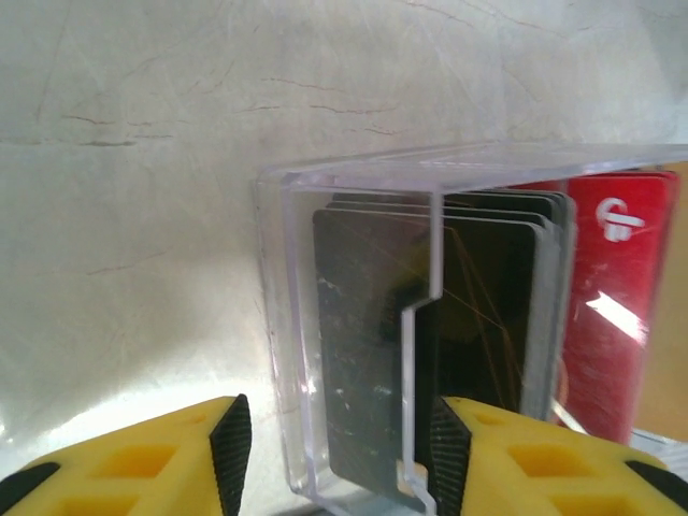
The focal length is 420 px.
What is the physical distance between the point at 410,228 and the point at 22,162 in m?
0.079

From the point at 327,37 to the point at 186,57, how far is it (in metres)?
0.037

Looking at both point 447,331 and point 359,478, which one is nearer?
point 447,331

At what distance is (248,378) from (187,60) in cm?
8.3

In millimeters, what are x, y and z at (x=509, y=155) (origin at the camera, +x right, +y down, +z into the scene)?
(56, -34, 137)

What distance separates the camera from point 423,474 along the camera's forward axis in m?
0.109

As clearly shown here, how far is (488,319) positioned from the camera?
9.2 cm

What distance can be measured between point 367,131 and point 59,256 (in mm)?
84

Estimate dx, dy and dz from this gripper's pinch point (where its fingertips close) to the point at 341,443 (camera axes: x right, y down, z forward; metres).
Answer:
(0.000, 0.021, 0.035)

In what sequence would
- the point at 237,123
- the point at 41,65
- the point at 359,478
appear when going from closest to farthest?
the point at 41,65 → the point at 237,123 → the point at 359,478

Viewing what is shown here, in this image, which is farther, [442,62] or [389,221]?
[442,62]

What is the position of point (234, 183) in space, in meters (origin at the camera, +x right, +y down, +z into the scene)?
(-0.026, -0.019, 0.105)

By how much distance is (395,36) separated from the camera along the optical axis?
4.74 inches

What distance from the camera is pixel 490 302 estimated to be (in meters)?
0.090

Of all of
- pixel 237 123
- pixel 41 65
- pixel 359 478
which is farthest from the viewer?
pixel 359 478

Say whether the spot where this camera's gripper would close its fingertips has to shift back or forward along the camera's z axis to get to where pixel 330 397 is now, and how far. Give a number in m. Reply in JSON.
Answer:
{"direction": "forward", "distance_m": 0.032}

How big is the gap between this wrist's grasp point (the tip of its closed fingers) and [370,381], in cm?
1.9

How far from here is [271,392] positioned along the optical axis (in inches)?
4.93

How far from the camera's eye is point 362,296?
0.106 metres

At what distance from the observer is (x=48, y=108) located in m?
0.081

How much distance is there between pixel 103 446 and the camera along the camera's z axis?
0.067 m

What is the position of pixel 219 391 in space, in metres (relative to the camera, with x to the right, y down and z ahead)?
(-0.032, 0.036, 0.116)

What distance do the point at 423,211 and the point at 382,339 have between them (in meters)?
0.033

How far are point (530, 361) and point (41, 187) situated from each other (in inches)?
4.21

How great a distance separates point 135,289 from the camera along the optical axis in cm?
9.8

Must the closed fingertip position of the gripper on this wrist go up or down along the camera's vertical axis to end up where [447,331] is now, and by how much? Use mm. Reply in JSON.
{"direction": "up", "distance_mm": 19}

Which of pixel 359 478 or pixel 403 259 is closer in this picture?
pixel 403 259
